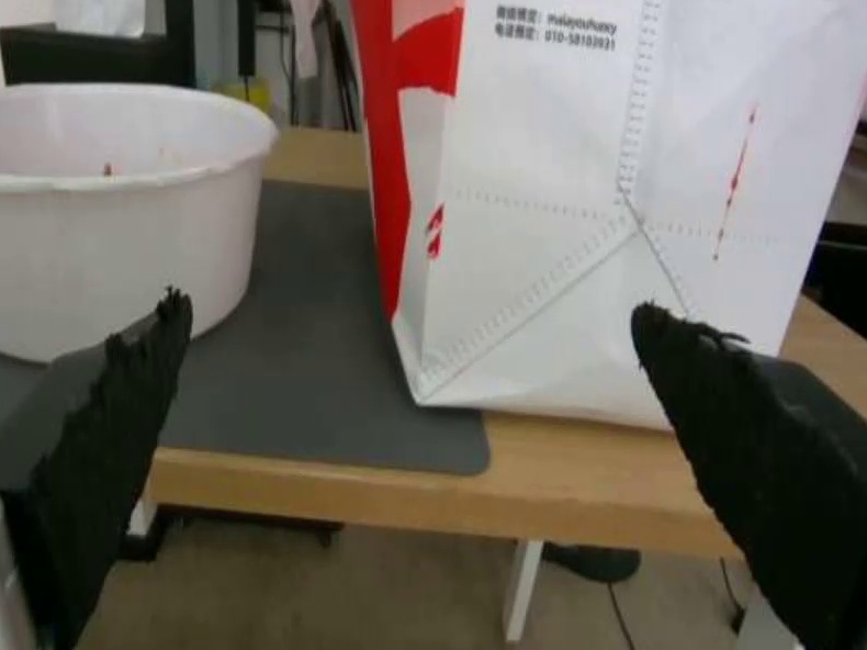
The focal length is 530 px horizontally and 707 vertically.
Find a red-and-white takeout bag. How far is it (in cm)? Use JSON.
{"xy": [554, 161], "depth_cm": 26.9}
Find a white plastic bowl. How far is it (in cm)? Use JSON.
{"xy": [77, 206], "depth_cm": 26.6}
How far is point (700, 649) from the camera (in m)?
1.243
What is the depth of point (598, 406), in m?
0.310
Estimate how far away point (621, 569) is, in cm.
136.8
